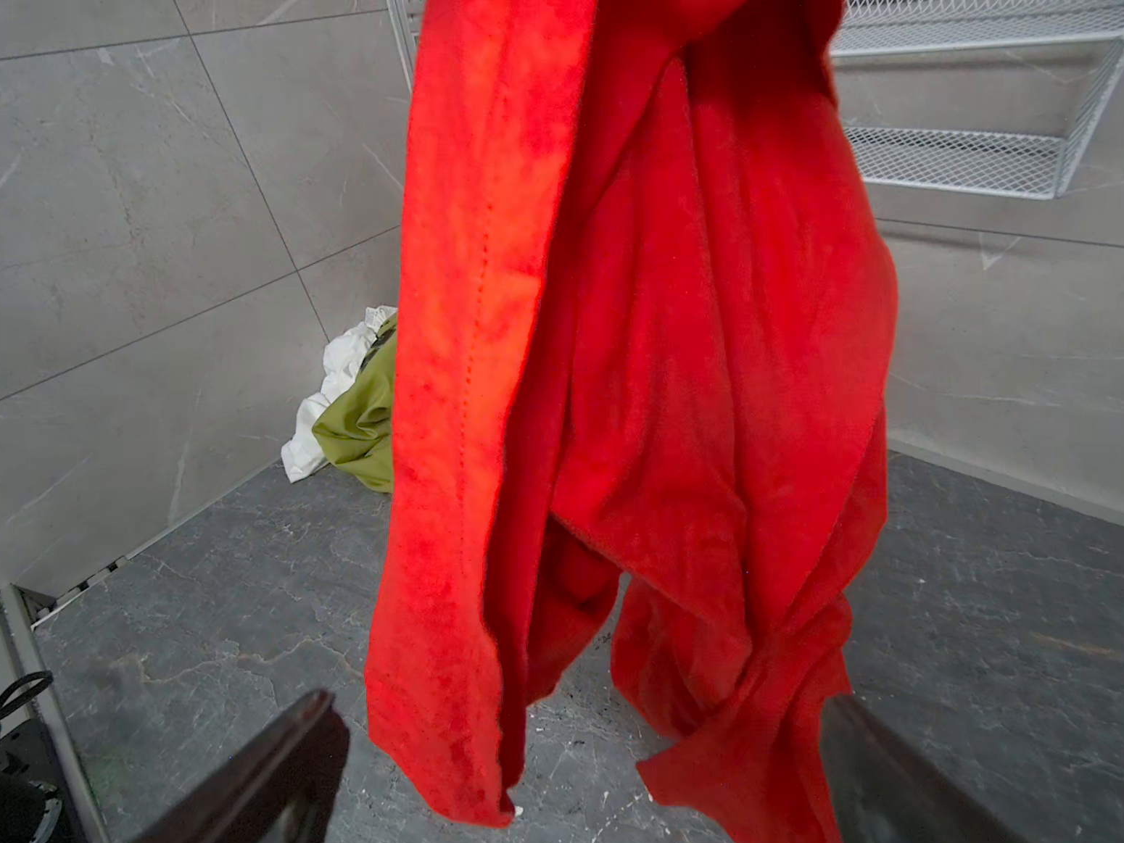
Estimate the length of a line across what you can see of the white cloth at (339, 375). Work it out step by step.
True size ≈ 30.1 cm
Edge pixels: (290, 480), (371, 307)
Size in pixels = √((371 − 290)² + (480 − 307)²) = 191 px
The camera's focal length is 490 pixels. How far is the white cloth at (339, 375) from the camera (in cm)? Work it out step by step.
Distance from the camera = focal length × true size ÷ size in pixels = 490 × 30.1 ÷ 191 = 77.2 cm
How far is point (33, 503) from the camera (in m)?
0.563
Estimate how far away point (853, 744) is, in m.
0.085
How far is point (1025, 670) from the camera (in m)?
0.387
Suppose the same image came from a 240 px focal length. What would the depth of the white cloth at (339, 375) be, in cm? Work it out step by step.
Distance from the camera = focal length × true size ÷ size in pixels = 240 × 30.1 ÷ 191 = 37.8 cm
